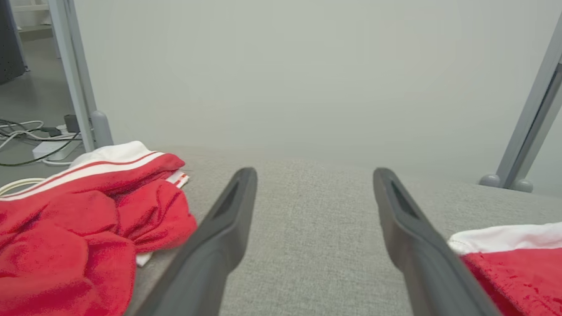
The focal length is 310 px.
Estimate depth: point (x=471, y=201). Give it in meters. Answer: 0.322
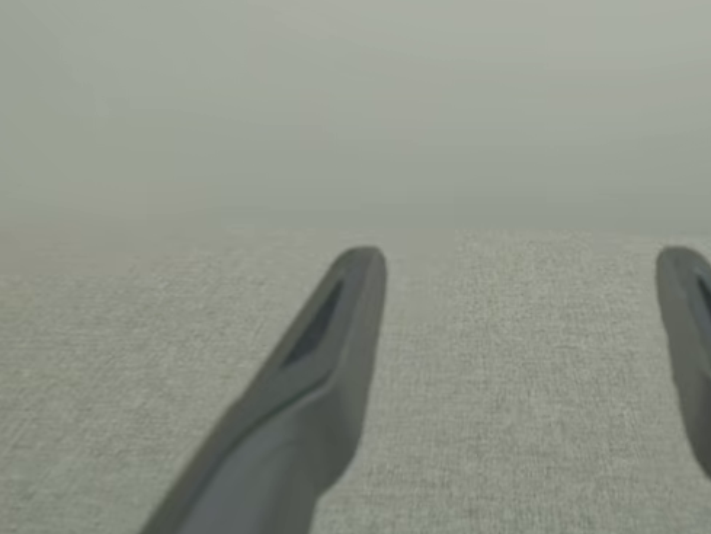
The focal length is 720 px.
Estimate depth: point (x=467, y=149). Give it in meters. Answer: 0.648
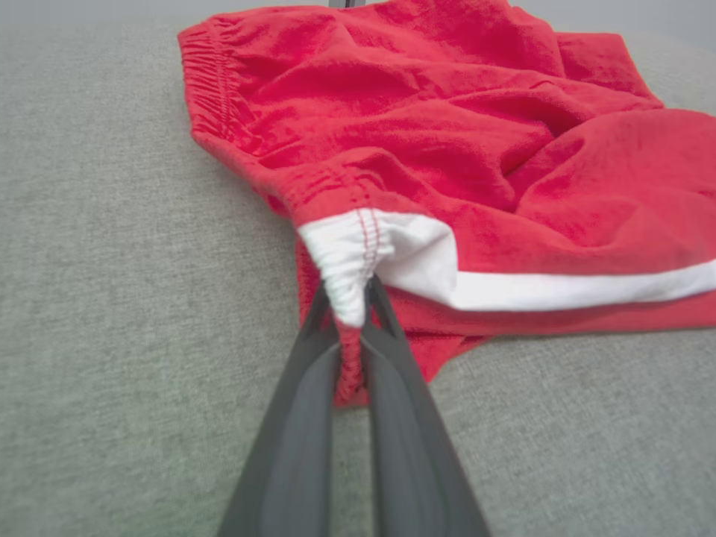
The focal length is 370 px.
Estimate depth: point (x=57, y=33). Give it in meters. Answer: 0.228
